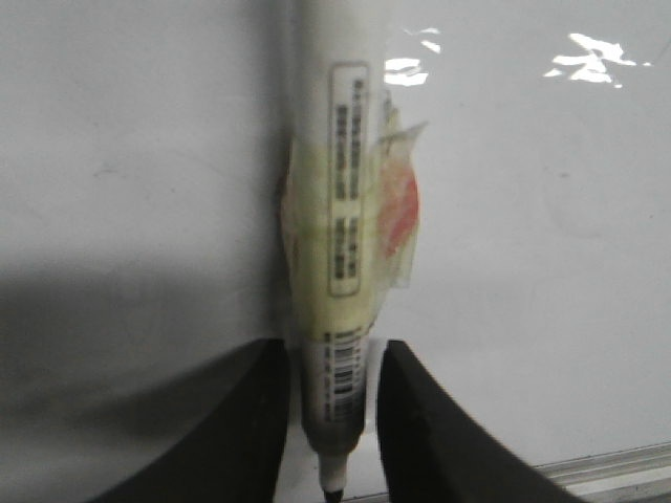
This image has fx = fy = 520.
In the actual world, the surface at (368, 363) is how far from the surface at (86, 437)? A rough figure will do.
about 3 in
7.1 in: is the white marker at pixel (341, 210) farther than that from the camera?
no
For this image, determine the depth of the surface at (336, 452). A rough figure will do.
about 4 in
